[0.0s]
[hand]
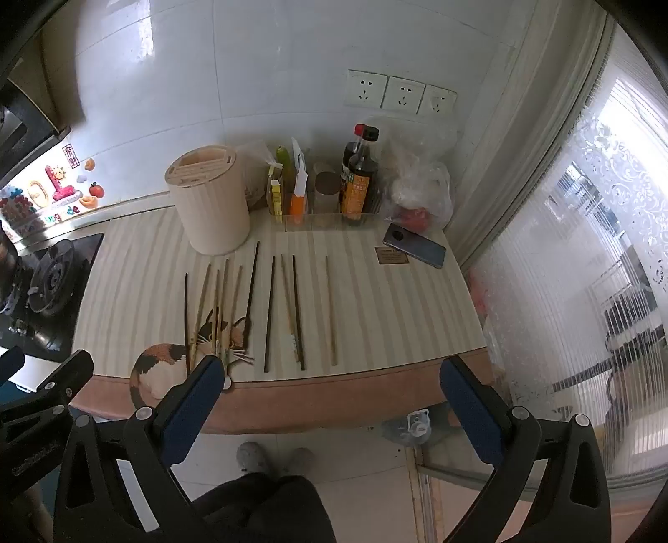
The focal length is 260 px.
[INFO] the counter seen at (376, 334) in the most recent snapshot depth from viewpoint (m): 0.45
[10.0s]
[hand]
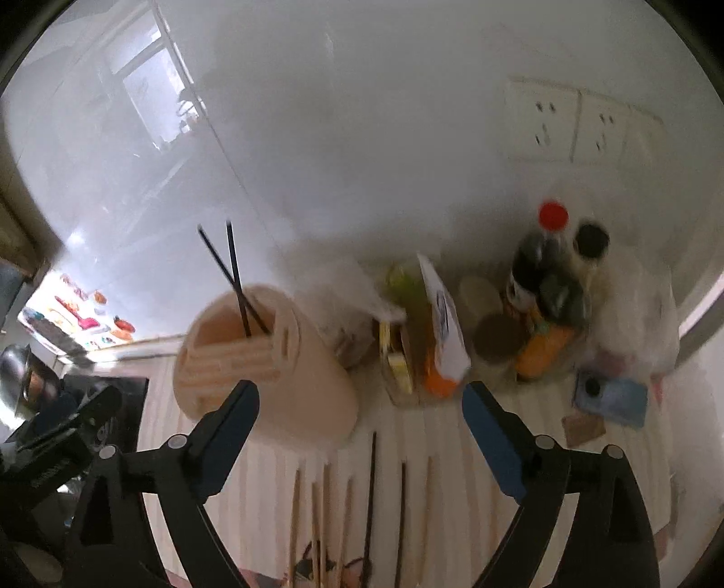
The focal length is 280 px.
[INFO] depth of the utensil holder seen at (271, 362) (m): 0.19
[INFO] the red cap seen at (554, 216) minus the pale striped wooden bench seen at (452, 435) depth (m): -0.07
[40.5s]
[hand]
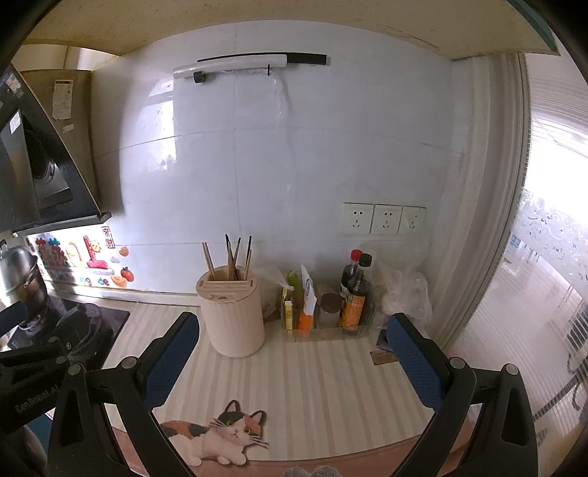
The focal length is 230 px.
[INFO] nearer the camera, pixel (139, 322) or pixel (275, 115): pixel (275, 115)
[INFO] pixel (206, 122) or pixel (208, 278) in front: pixel (206, 122)
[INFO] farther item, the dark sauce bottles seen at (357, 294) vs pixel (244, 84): dark sauce bottles seen at (357, 294)
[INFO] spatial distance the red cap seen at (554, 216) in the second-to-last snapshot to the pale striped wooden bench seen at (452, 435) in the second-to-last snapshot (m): 0.27
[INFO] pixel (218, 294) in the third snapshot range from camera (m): 0.43
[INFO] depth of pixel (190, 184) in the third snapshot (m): 0.46
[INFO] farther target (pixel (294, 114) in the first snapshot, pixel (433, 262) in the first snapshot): pixel (433, 262) in the first snapshot
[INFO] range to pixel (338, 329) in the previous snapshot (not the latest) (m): 0.39
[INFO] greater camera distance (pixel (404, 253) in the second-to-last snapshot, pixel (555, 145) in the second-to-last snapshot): pixel (404, 253) in the second-to-last snapshot
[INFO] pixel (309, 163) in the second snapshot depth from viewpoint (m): 0.25
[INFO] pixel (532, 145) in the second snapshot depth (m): 0.22
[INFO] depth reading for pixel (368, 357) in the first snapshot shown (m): 0.43
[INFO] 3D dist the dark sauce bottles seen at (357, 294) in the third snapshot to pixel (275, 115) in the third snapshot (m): 0.43
